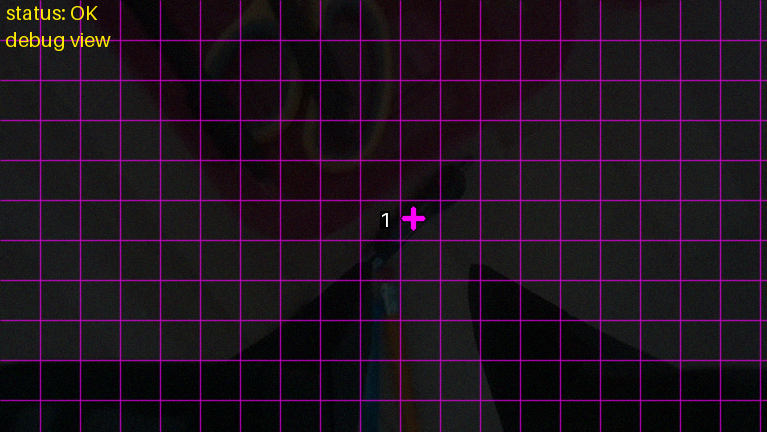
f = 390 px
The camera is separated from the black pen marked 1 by 17.2 cm.
